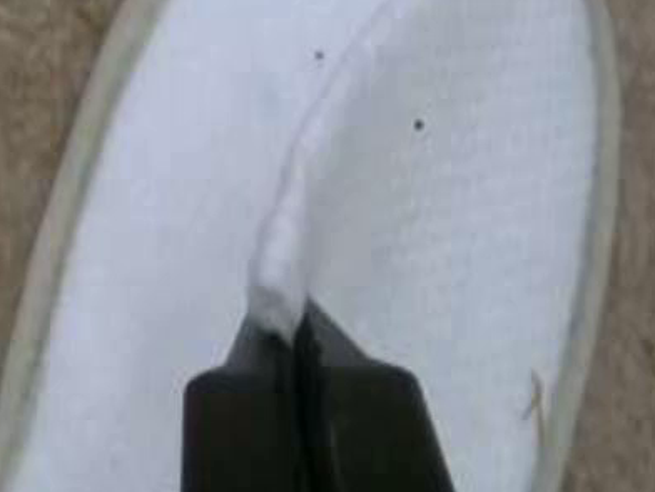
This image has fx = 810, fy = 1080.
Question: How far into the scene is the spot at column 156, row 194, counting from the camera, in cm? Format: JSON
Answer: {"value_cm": 15.6}

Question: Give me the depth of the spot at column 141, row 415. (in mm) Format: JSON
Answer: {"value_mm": 141}

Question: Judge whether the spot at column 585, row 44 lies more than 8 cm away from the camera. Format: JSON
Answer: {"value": true}

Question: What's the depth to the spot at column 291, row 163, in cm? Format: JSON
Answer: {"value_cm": 15.0}

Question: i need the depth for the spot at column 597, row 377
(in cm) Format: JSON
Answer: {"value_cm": 17.5}

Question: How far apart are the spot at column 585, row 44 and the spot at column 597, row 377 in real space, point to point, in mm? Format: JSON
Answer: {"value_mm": 58}

